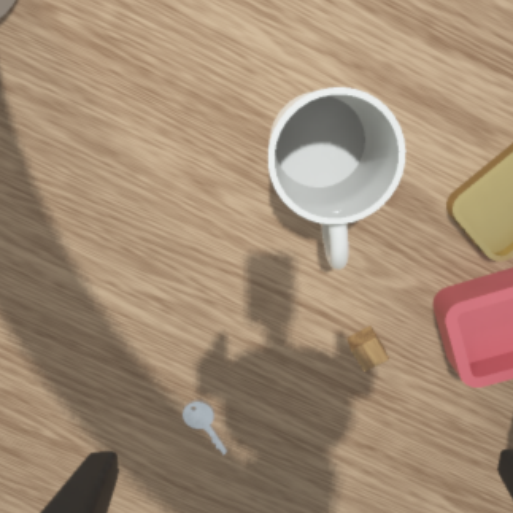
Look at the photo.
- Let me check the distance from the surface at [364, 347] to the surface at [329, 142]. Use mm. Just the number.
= 143
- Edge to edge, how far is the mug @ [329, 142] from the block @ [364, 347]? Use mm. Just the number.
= 75
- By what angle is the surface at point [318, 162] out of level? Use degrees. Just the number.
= 0
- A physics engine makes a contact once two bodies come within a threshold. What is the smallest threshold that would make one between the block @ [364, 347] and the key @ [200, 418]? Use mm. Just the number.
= 118
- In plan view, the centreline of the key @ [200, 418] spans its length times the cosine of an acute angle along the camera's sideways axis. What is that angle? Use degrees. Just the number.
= 45
